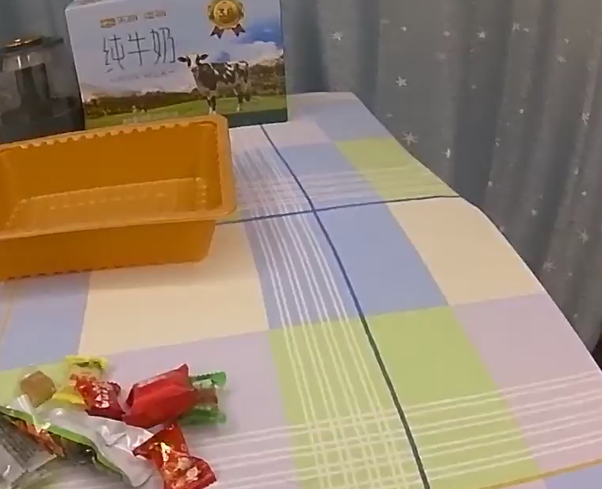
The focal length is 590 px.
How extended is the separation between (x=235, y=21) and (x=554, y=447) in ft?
2.076

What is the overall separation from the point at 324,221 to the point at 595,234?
0.935 meters

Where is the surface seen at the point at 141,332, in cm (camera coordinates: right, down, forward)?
(-12.3, 6.7, 44.5)

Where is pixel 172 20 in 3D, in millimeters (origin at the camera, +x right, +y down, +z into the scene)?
(-154, -301, 729)

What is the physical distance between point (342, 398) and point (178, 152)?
0.368 m

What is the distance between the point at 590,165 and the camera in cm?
119.4

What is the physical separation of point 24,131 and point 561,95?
3.360 feet

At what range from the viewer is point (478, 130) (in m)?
1.170

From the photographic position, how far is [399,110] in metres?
1.081

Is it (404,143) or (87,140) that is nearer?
(87,140)

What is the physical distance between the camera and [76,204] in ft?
2.039

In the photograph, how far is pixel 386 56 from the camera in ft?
3.375

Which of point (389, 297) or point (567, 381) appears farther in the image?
point (389, 297)

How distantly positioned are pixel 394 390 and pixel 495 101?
939mm

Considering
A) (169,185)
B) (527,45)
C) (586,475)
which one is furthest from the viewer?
(527,45)

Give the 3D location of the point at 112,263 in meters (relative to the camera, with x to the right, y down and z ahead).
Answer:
(-0.167, 0.014, 0.511)

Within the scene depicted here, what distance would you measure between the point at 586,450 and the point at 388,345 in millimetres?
164

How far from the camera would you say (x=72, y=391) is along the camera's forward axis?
37.5 centimetres

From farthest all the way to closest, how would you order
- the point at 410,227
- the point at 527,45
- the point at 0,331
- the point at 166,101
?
1. the point at 527,45
2. the point at 166,101
3. the point at 410,227
4. the point at 0,331

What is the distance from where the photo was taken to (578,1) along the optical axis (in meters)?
1.040

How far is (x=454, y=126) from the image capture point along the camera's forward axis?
1103mm

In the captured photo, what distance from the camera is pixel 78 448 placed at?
1.034 feet

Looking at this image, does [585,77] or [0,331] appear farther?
[585,77]
